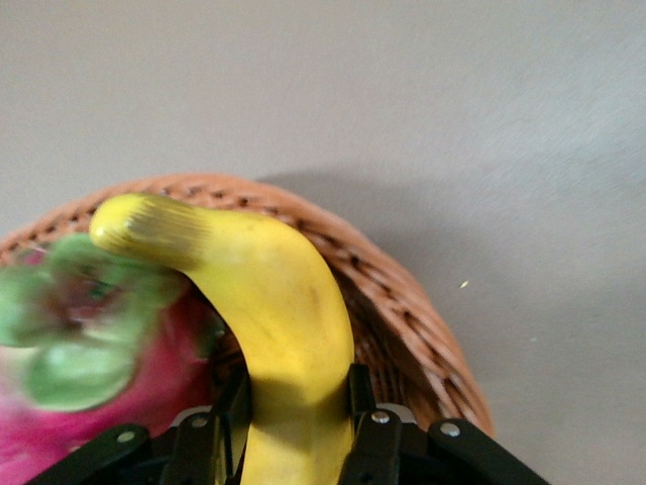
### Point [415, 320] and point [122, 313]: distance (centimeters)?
about 9.8 centimetres

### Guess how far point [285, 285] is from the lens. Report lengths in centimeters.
about 13.0 centimetres

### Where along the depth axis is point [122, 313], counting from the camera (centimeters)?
about 12.6 centimetres

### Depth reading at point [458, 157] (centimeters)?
about 19.4 centimetres

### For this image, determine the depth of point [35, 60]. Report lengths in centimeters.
about 24.7 centimetres

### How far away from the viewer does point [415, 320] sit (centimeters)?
about 13.8 centimetres

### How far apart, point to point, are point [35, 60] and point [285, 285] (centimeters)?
about 24.5 centimetres

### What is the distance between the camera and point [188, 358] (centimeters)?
about 14.5 centimetres

